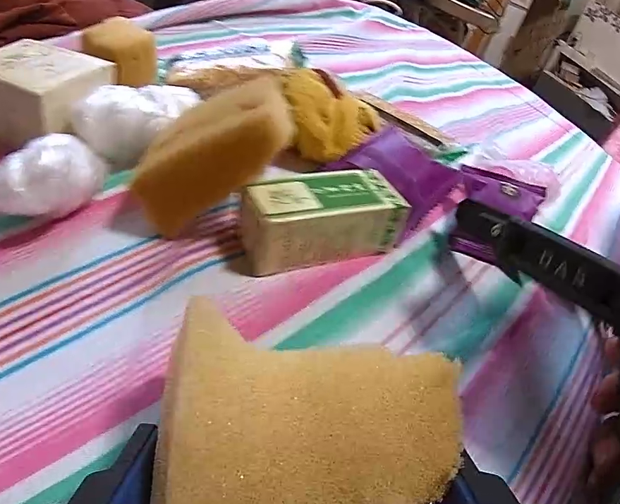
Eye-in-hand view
Tell me the distance from the camera to the point at 20,339. Give it in m. Use a full sentence.
Seen from the camera, the point at 20,339 lies at a depth of 0.134 metres.
How far do you reckon the point at 226,82 is from the point at 20,339? Give it in m. Use a full sentence.
In the real scene, the point at 226,82 and the point at 20,339 are separated by 0.209 metres, point to point.
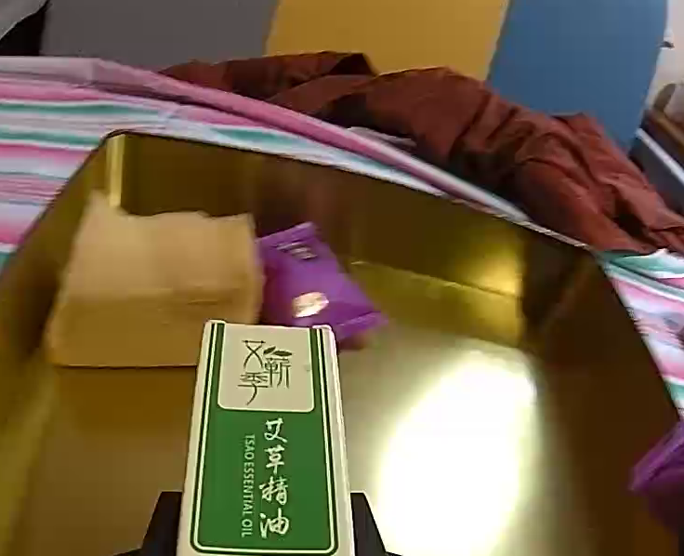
Tell me the distance from the camera to the point at 562,143. Give it in m. Use a full sentence.
Seen from the camera, the point at 562,143 lies at a depth of 0.452 metres.
How far do you reckon the point at 65,326 is from the point at 418,392? Give it in m. Use a full sentence.
In the real scene, the point at 65,326 and the point at 418,392 are separated by 0.156 metres, point to point.
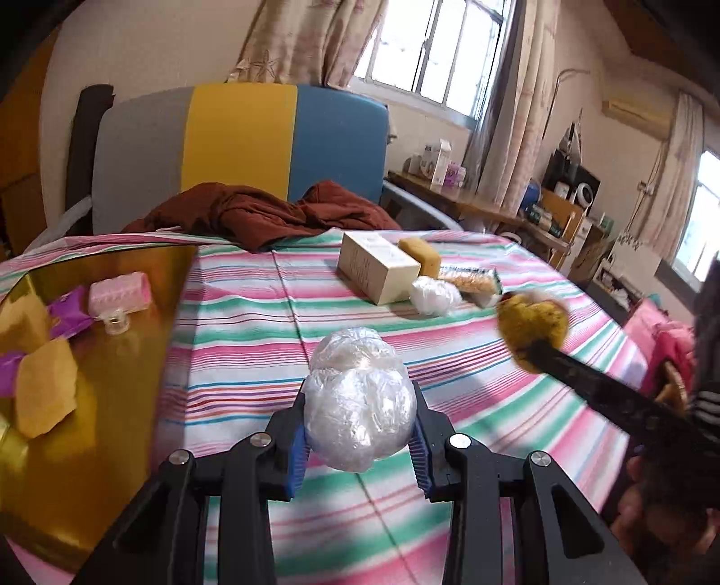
Tell me the distance from the camera to the point at 514,376. Give it in m. Use a full sentence.
Seen from the camera, the point at 514,376 lies at a depth of 0.255 metres.
How far do you reckon the point at 444,310 is from the point at 521,130? Give it in m. Use a full sentence.
In the real scene, the point at 444,310 and the point at 521,130 are separated by 1.589 metres, point to point.
